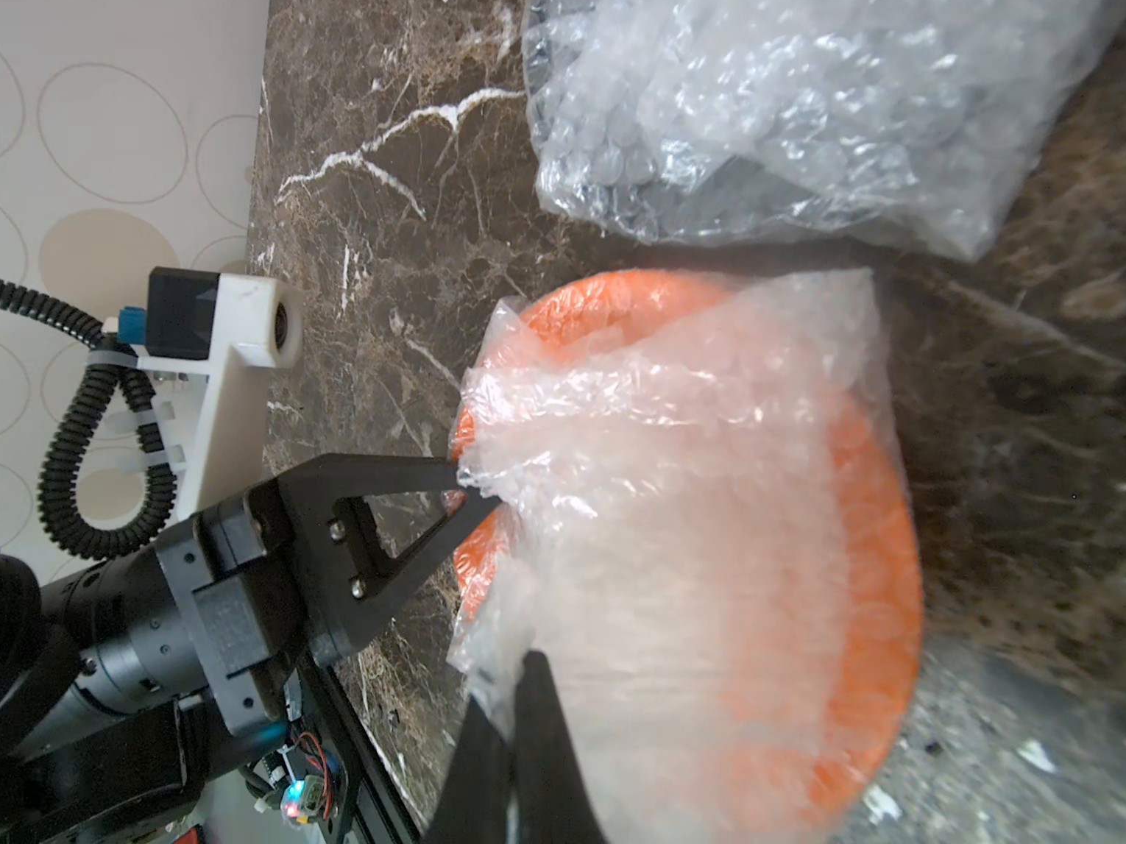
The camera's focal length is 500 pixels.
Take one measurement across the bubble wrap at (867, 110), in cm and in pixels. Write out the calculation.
True span ≈ 13.0 cm
Endpoints: (528, 110), (1058, 110)
Apparent span = 1058 - 528 = 530 px
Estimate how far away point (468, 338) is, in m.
0.231
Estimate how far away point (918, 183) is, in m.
0.092
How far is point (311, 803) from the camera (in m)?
0.307
